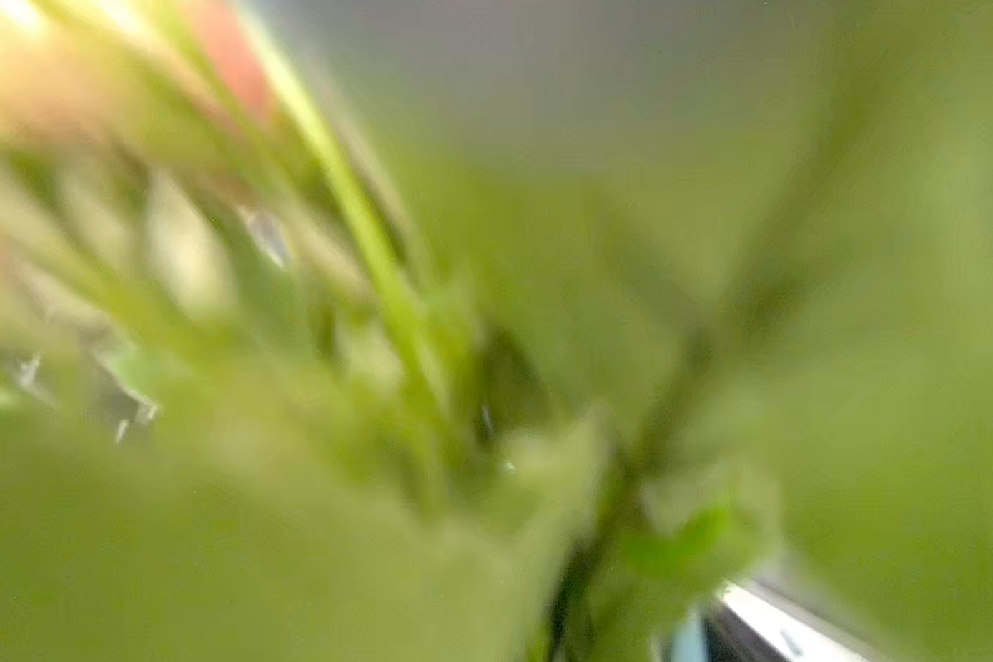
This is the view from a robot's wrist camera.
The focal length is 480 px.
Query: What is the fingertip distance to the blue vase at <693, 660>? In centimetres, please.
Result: approx. 4.3 cm
